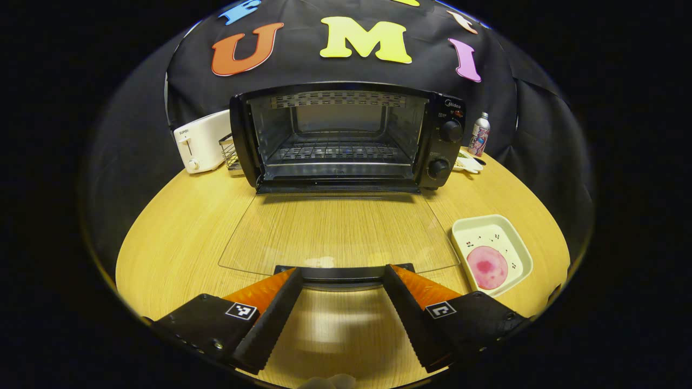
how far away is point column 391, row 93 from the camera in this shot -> 16.9 centimeters.
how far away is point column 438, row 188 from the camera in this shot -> 28.7 centimeters.
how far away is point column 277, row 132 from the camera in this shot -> 27.8 centimeters.
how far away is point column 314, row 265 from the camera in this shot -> 17.2 centimeters.
